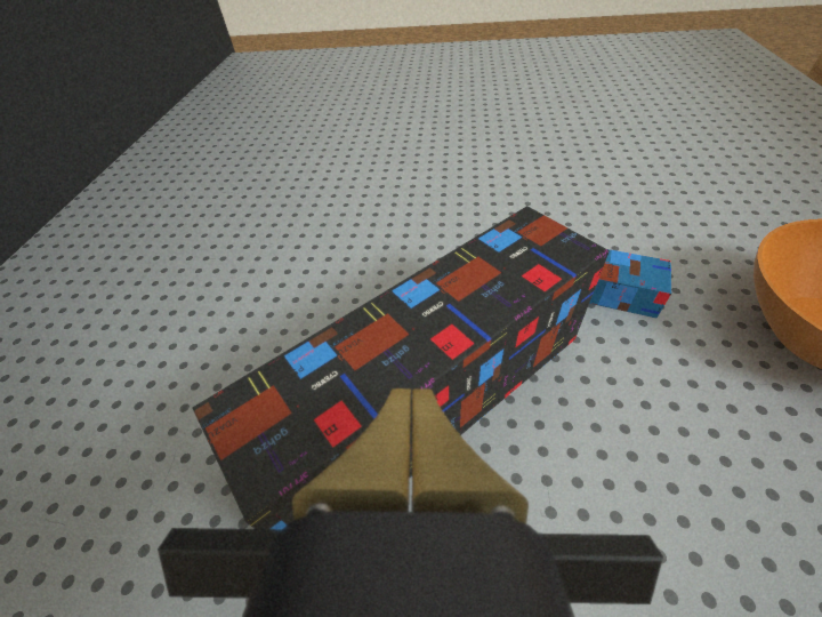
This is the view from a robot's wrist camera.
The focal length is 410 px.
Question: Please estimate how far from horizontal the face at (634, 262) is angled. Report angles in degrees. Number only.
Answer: 0

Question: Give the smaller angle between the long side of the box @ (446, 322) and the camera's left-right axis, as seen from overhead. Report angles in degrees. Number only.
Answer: 38

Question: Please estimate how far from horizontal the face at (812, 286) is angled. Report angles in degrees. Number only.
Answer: 48

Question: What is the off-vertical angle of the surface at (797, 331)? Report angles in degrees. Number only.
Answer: 25

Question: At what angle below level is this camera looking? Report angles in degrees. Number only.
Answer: 48

